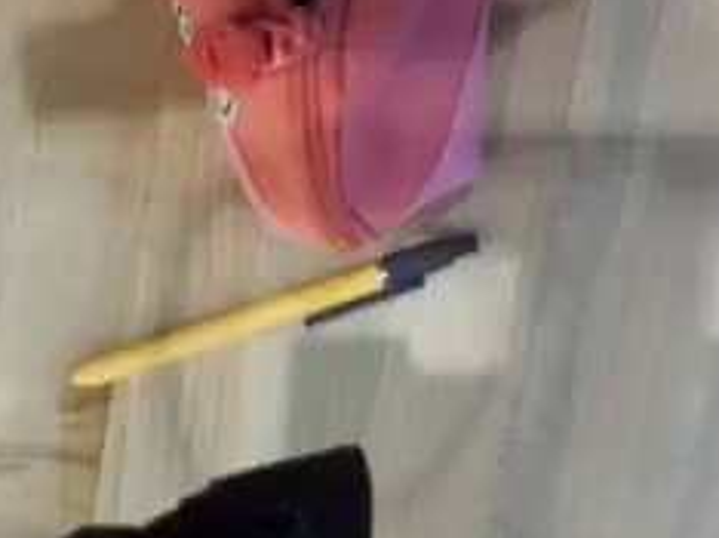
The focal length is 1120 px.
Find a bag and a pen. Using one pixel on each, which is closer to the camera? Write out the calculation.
Bag: at (330, 19), depth ≈ 28.6 cm
Pen: at (397, 275), depth ≈ 37.4 cm
Comparison: 28.6 < 37.4
Answer: bag
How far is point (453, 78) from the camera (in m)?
0.335
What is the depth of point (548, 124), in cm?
37.0
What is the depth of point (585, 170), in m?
0.371
